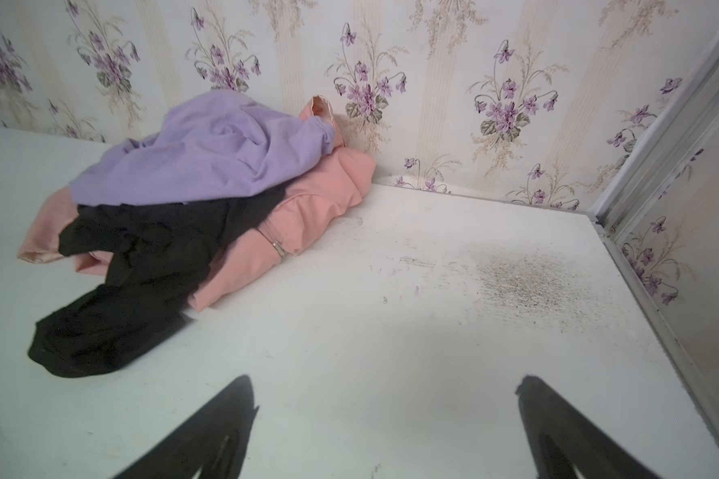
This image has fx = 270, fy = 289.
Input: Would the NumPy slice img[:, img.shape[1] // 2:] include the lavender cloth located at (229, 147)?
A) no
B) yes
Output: A
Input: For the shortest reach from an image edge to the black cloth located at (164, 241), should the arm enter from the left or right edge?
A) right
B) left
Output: B
